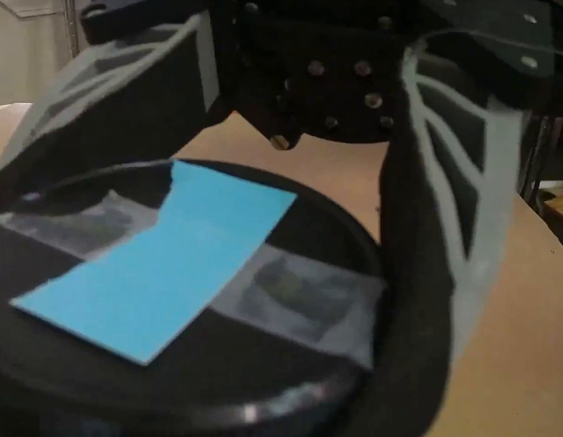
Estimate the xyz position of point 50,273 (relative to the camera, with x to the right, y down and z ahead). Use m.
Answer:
(-0.035, 0.007, 0.062)

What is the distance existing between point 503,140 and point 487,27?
0.027m

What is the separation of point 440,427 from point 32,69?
3.500 feet

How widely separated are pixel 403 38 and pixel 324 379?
9.3 centimetres

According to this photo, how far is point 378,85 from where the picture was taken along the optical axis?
12.8 centimetres

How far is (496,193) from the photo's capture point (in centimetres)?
7.6

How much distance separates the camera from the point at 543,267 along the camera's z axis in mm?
246

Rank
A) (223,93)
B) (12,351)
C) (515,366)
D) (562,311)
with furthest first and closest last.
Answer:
1. (562,311)
2. (515,366)
3. (223,93)
4. (12,351)

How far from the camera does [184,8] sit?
110 millimetres

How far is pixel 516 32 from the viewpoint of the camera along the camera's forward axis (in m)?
0.094

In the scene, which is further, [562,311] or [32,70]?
[32,70]

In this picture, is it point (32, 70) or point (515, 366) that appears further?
point (32, 70)

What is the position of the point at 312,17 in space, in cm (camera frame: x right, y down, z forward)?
(0.9, -5.3, 12.5)

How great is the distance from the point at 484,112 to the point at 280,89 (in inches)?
2.63

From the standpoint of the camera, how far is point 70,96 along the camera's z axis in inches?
3.71

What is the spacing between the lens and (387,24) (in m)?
0.120

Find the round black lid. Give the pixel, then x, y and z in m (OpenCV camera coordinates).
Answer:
[113,400], at (-0.019, 0.021, 0.046)

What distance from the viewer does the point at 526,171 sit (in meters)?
1.665
